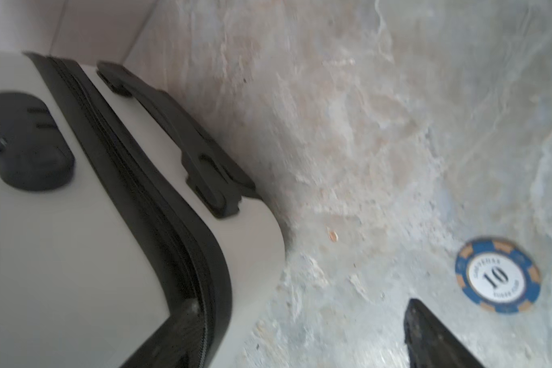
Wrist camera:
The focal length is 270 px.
the blue poker chip left/right of gripper - right
forward reach from the gripper tips to the blue poker chip - 0.050 m
fingertips to the luggage at pixel (x=105, y=239) along approach axis - 0.052 m
the luggage at pixel (x=105, y=239) side-to-side offset relative to the gripper - left by 0.102 m
